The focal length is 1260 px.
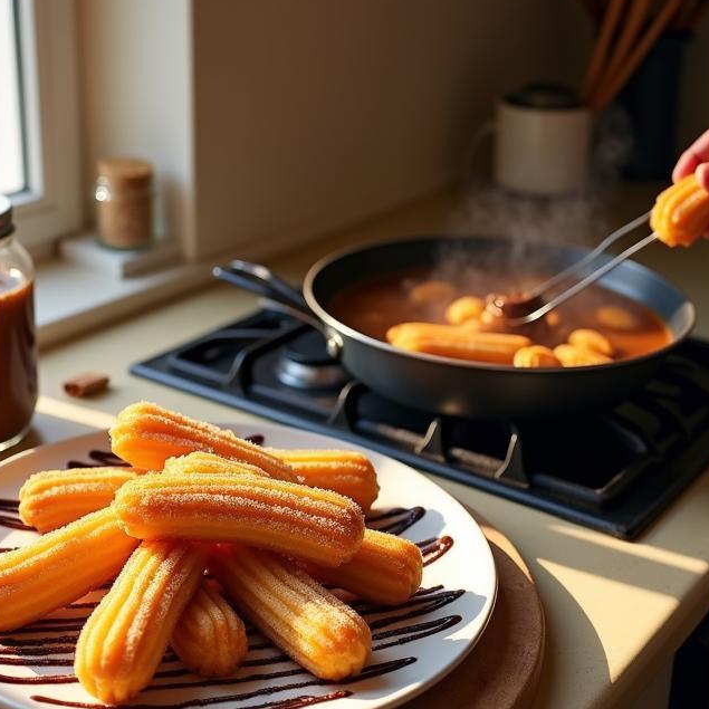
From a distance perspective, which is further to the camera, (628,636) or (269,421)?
(269,421)

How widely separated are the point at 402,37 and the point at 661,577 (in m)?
1.04

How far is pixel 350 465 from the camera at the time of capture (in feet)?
3.15

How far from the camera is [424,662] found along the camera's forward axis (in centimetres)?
81

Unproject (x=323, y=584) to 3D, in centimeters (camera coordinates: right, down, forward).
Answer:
(-2, 16, 88)

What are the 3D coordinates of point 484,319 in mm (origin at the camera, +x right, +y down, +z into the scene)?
(130, -35, 1277)

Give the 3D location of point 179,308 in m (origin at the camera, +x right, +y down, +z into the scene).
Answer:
(-0.21, -0.05, 1.48)

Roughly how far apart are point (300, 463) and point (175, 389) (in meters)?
0.33

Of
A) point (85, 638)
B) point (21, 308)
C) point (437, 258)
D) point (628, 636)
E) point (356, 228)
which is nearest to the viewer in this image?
point (85, 638)

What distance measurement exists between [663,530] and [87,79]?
0.92 m

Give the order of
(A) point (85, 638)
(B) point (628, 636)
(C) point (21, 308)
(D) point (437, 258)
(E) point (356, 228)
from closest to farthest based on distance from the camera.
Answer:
(A) point (85, 638), (B) point (628, 636), (C) point (21, 308), (D) point (437, 258), (E) point (356, 228)

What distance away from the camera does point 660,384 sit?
4.27 ft

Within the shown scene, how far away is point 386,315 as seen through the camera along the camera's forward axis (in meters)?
1.31

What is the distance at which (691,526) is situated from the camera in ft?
3.49

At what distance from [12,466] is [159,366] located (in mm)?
310

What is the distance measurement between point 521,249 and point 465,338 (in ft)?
0.87

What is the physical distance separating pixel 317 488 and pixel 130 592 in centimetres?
18

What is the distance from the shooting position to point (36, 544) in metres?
0.84

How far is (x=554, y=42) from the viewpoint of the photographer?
2.17m

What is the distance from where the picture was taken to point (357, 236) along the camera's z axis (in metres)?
1.77

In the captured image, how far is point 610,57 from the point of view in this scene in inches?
81.6

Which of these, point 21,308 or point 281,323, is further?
point 281,323
